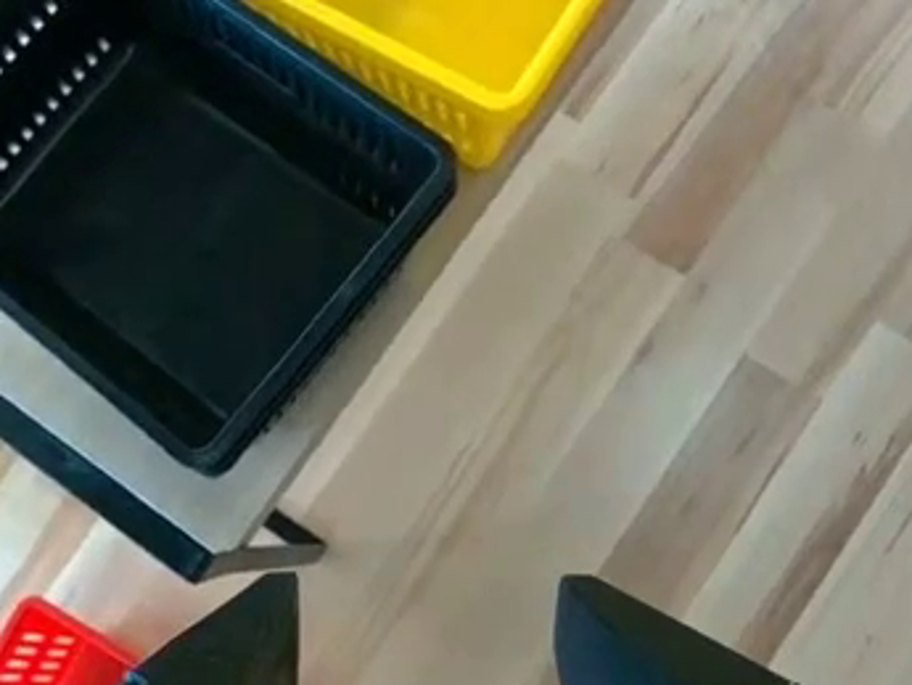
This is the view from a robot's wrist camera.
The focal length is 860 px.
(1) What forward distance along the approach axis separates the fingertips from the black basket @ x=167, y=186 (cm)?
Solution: 21.2 centimetres ahead.
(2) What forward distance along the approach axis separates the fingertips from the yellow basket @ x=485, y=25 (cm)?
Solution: 24.5 centimetres ahead.
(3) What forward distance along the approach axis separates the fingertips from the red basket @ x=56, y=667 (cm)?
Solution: 27.0 centimetres ahead.
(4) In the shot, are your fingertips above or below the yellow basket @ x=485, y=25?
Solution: The fingertips appear below the yellow basket @ x=485, y=25 in the shot.
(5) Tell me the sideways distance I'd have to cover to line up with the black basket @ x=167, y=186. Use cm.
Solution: 7.9 centimetres to the left or so.
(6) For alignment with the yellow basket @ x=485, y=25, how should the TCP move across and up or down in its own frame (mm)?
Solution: Shift 32 millimetres to the right and 100 millimetres up.
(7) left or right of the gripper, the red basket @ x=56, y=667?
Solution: That's left.
